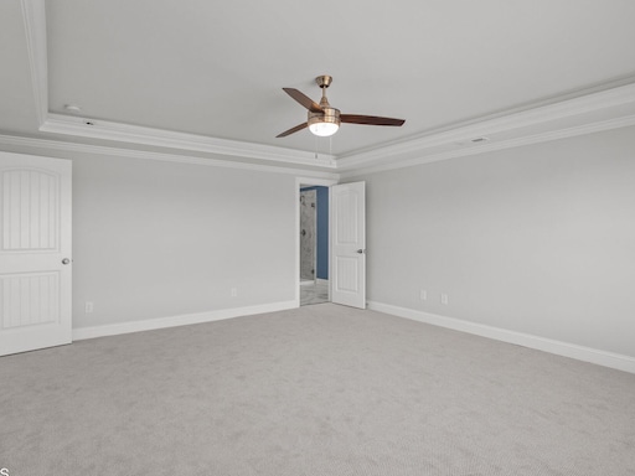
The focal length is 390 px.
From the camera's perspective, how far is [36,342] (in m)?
3.87

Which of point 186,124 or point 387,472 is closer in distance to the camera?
point 387,472

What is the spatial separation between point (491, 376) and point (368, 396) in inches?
47.3

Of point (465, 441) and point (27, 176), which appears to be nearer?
point (465, 441)

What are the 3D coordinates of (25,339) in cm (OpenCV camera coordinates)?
(-296, 102, 380)

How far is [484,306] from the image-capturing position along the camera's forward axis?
188 inches

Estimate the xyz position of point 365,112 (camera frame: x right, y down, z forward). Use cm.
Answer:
(45, -122, 383)

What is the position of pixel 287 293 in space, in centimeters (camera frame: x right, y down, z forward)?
(-49, 86, 614)

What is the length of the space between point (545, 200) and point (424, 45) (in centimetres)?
253

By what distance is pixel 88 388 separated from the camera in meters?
2.98

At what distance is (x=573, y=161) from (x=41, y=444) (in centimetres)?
490

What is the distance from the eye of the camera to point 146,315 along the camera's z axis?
478 cm

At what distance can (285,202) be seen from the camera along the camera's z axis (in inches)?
241

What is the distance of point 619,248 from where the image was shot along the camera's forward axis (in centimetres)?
377

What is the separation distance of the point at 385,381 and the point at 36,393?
2724mm

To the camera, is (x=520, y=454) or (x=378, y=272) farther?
(x=378, y=272)

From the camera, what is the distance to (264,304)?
5.86 meters

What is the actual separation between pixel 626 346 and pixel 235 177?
4.73 meters

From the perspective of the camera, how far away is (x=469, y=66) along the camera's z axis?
2853 millimetres

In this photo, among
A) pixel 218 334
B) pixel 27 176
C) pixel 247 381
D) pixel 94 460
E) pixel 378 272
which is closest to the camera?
pixel 94 460

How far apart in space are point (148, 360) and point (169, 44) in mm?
2778

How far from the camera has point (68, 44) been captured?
7.63 feet

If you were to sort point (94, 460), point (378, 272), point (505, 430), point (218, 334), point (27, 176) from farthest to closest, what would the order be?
point (378, 272) → point (218, 334) → point (27, 176) → point (505, 430) → point (94, 460)
